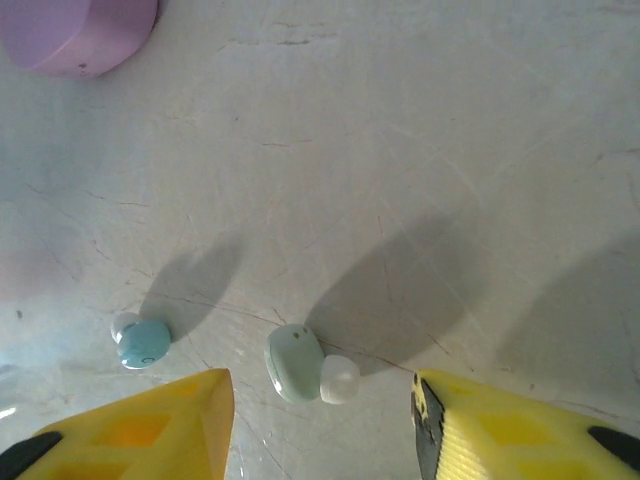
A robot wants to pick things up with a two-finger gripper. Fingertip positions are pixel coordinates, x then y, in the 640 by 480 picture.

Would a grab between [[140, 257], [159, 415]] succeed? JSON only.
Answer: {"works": true}

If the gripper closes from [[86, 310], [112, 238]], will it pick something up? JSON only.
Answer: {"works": false, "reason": "misses"}

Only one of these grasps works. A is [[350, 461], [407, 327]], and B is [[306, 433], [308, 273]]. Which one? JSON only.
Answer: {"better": "B", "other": "slips"}

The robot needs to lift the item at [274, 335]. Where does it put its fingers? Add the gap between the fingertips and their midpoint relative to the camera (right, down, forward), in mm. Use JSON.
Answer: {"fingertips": [[294, 423], [334, 291]], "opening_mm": 45, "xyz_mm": [-1, 34, 111]}

